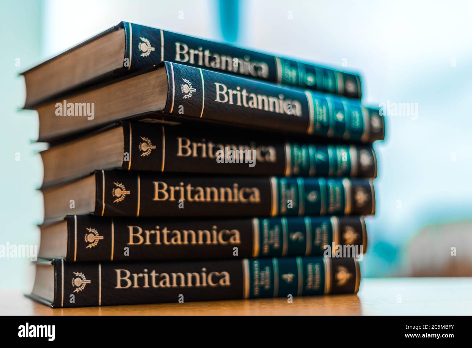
The estimated depth of the stack of books from the camera is 725 millimetres.
In camera coordinates, the bottom book of stack at 190,280 has a depth of 705 millimetres.
Looking through the camera, the top book of stack at 171,47 is about 708 millimetres away.
The distance from the camera to the hardcover book at 211,107 is 686 millimetres.
The camera is separated from pixel 313,252 by 778 millimetres.
From the lens, pixel 188,204 is about 713 millimetres away.
